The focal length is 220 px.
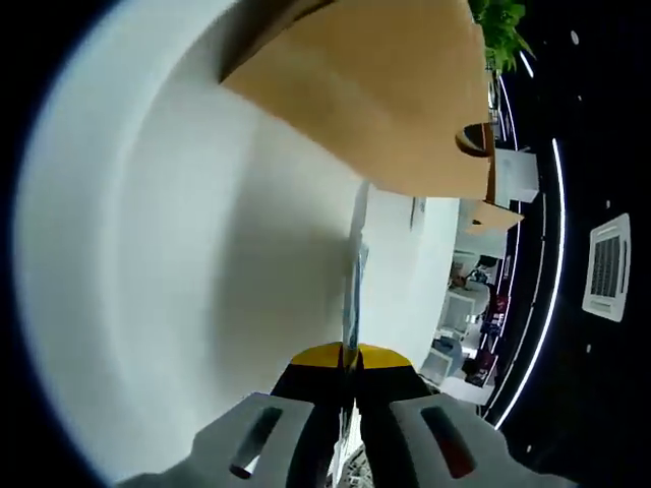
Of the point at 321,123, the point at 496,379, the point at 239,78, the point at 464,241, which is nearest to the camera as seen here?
the point at 239,78

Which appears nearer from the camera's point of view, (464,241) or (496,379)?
(464,241)

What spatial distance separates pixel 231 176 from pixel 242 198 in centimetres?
1.2

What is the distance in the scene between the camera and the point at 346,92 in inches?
2.66

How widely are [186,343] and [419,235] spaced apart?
0.320 meters

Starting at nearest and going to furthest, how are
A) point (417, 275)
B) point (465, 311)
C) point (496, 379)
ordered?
point (417, 275)
point (465, 311)
point (496, 379)

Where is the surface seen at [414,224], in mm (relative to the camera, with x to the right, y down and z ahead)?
(104, -34, 288)

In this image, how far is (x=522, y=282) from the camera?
3.437 metres

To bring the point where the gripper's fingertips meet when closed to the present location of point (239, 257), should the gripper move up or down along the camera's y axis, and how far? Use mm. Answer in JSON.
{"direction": "up", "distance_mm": 51}

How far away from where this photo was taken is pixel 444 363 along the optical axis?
165.5cm

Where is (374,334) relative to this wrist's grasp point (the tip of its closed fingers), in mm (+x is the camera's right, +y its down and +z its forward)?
(29, 48, 111)

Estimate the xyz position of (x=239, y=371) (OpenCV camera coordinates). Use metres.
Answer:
(-0.057, 0.070, 0.097)

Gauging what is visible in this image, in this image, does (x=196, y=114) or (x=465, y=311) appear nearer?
(x=196, y=114)

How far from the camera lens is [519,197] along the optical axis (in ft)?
10.699

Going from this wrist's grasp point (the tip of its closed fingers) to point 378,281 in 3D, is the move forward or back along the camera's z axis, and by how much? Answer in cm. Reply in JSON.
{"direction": "forward", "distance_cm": 9.1}

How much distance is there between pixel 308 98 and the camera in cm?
7.5

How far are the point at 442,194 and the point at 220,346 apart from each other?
18.7 cm

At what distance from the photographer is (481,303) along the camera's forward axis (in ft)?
5.988

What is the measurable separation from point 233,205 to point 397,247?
0.199 meters

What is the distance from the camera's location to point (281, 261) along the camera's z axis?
0.115m

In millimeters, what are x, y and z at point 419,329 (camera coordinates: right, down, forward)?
(190, 196, 467)

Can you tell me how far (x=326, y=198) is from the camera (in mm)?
136

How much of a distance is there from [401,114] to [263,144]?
66 millimetres

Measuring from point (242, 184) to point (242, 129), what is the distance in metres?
0.027

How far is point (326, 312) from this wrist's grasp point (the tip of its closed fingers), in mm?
35

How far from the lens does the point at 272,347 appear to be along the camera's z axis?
0.116 m
